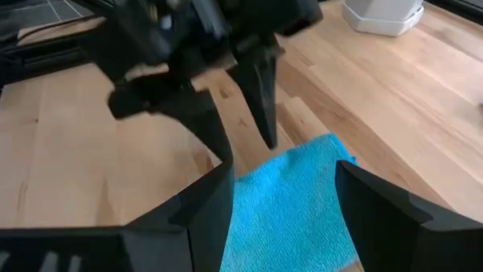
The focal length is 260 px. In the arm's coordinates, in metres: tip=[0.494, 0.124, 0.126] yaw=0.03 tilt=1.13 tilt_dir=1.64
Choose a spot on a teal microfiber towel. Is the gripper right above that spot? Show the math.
Teal microfiber towel: pixel (287, 235)
Going straight down, the gripper lands at: (287, 266)
Error right in the picture ≈ 0.002 m
Error up in the picture ≈ 0.023 m
Picture right, in the arm's axes = (cos(yaw), sin(yaw)) = (cos(0.03), sin(0.03)) = (1.000, 0.030)
Picture up, in the arm's axes = (-sin(yaw), cos(yaw)) = (-0.030, 1.000)
Move = error right × picture right + error up × picture up = 0.002 × (1.000, 0.030) + 0.023 × (-0.030, 1.000) = (0.001, 0.023) m
Target = tip + move = (0.494, 0.124) + (0.001, 0.023) = (0.495, 0.147) m
Length of the move = √(0.001² + 0.023²) = 0.023 m
Lined up (within 0.02 m)? 0.023 ≥ 0.02, so no
